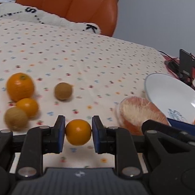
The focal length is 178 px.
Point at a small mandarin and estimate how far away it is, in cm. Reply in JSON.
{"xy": [78, 132], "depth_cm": 14.0}
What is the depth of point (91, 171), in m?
0.06
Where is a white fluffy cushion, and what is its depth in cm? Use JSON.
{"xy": [43, 17], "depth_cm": 70.8}
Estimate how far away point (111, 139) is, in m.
0.10
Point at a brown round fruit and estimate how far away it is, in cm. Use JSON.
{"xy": [16, 118], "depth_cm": 17.7}
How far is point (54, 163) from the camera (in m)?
0.17
